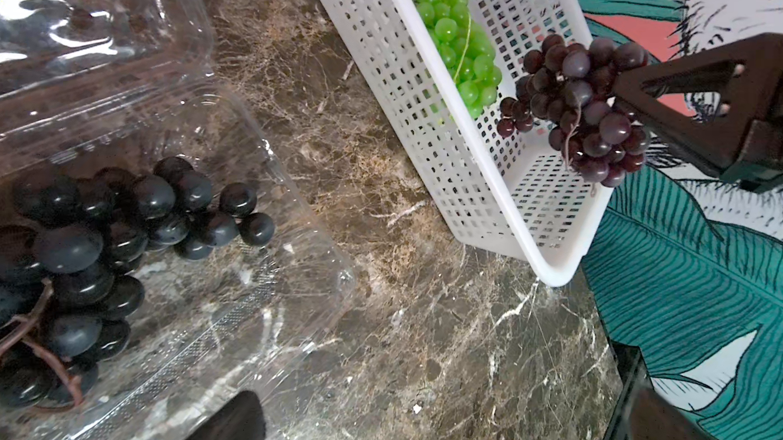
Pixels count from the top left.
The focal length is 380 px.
Q: The container at pixel (66, 37) sits on which side of the fingers, left or right?
A: left
Q: After going 30 centimeters forward, am I still short of the container at pixel (66, 37)? Yes or no?
A: no
Q: My camera shows the container at pixel (66, 37); should I move up or down in this frame to point straight at it?
A: up
